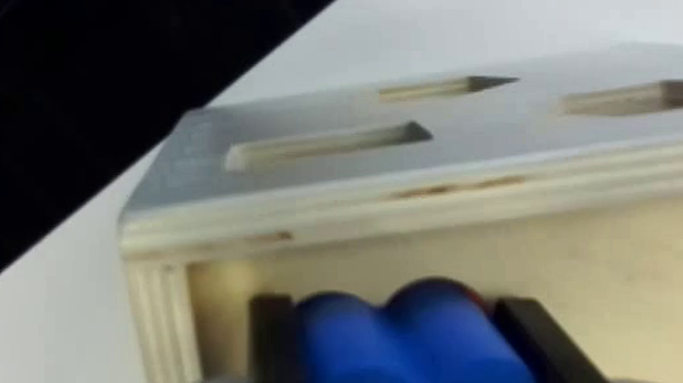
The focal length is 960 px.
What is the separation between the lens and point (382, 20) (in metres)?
0.30

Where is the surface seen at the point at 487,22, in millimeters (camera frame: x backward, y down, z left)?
(-301, -50, -43)

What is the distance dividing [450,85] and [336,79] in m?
0.04

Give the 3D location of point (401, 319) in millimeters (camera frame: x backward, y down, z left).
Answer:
(-162, 22, -10)

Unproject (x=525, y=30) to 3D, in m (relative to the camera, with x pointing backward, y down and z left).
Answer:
(-0.303, -0.048, -0.054)

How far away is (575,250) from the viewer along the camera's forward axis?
0.599 ft

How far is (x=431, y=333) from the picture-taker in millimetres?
155

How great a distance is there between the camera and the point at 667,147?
16.3 cm

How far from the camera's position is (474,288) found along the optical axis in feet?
0.60

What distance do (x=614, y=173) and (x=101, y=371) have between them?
0.669 feet

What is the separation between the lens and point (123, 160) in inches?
41.67

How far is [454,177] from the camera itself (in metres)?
0.16

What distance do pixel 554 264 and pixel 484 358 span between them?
0.137ft

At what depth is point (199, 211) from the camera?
6.16 inches

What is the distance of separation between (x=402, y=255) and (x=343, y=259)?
0.035 ft

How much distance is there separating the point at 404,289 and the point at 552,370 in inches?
1.49

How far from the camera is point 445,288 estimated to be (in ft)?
0.56

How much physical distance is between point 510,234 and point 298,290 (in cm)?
4.0

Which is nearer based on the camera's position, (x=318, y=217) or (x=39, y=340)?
(x=318, y=217)
